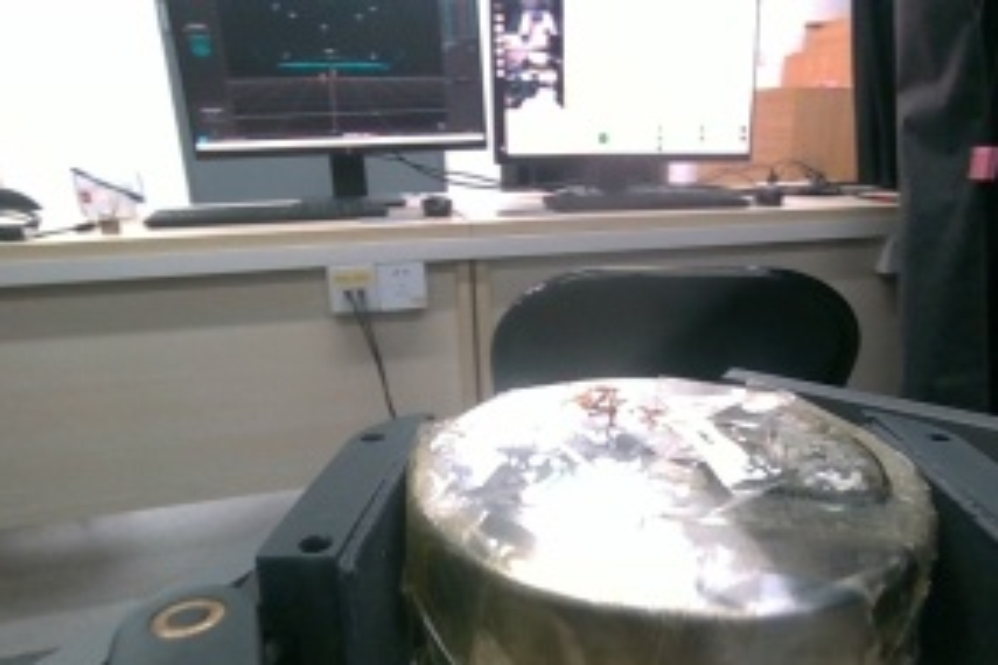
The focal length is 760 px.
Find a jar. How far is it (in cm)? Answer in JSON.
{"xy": [667, 579], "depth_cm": 6.5}
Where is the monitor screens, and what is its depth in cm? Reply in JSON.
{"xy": [625, 82], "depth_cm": 168.8}
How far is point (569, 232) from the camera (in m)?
1.488
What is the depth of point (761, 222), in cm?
161.1
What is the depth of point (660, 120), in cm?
173.1
